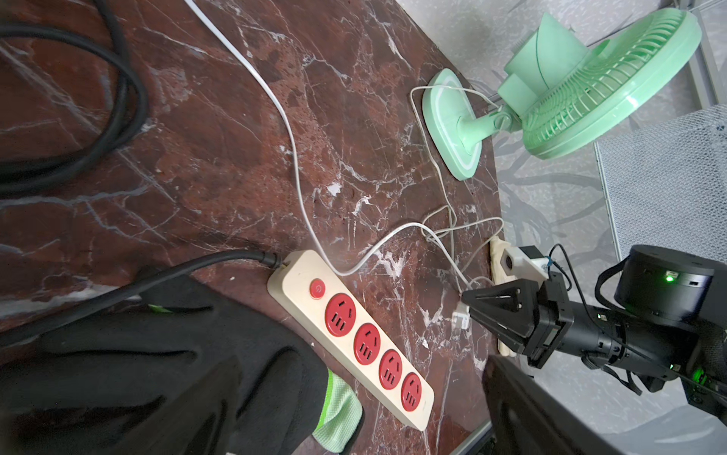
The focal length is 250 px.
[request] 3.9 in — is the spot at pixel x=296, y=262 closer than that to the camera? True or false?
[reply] False.
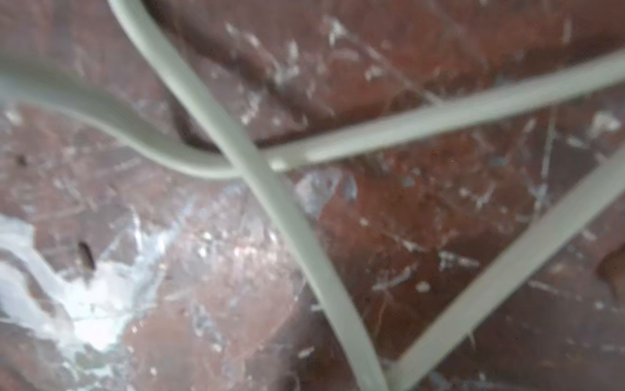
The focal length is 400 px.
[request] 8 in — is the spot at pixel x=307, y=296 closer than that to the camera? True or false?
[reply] True.
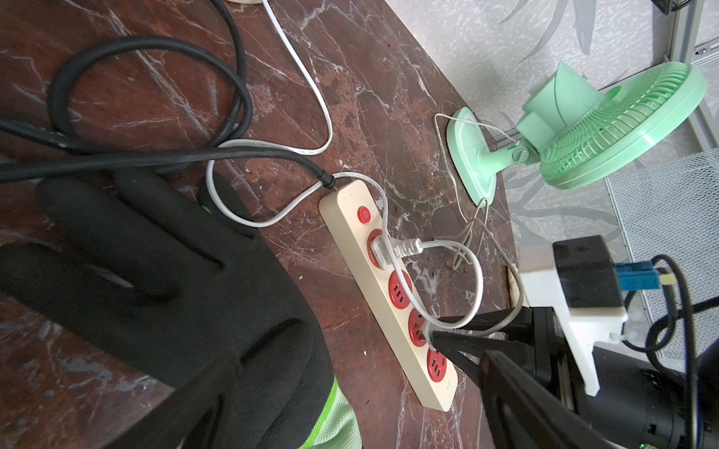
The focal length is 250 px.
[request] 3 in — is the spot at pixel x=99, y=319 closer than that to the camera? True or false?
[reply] False.
